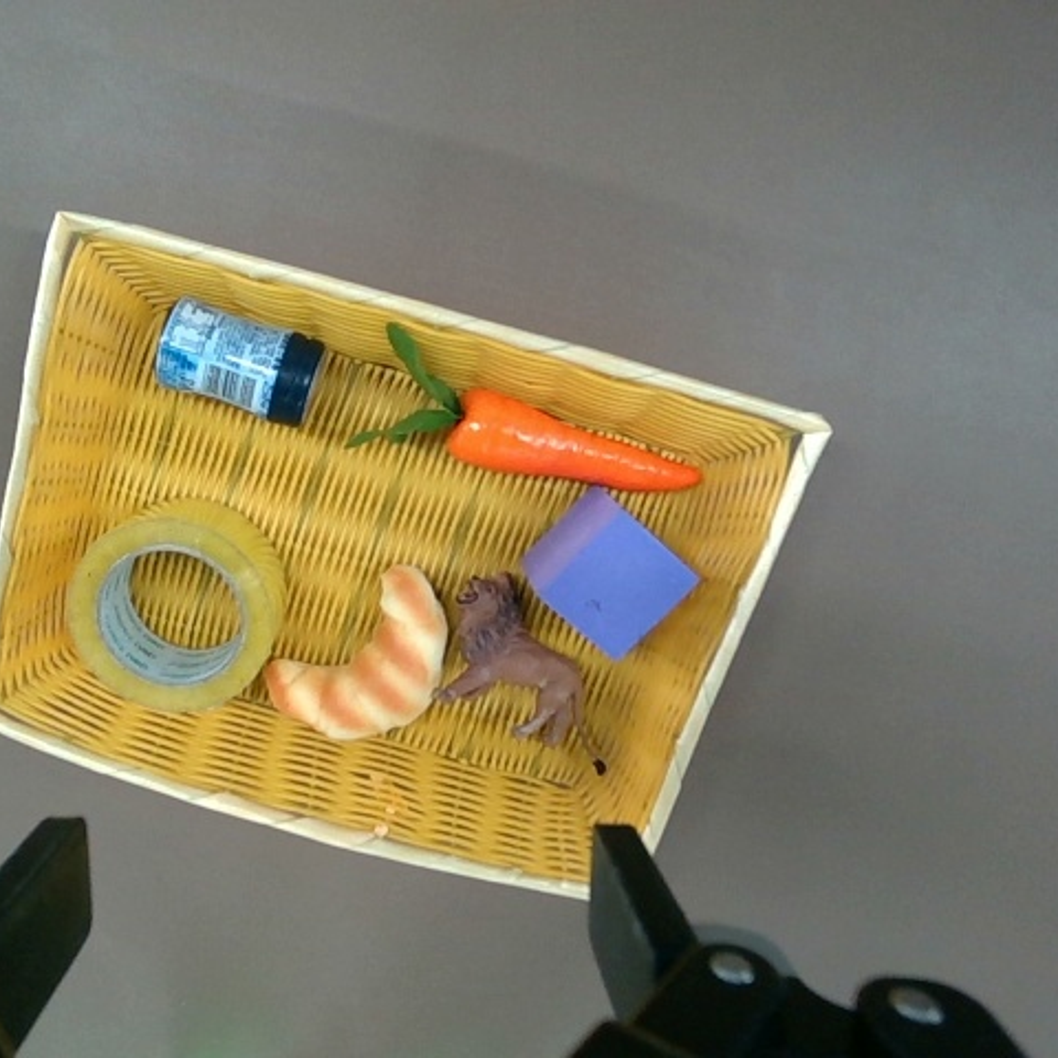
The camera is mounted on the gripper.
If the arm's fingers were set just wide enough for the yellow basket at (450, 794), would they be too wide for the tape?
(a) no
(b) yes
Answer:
(b) yes
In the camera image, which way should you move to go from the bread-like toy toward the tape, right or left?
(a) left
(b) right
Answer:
(a) left
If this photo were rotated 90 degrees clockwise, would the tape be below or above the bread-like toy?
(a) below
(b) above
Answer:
(b) above
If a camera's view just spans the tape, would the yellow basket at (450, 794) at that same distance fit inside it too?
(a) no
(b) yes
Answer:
(a) no
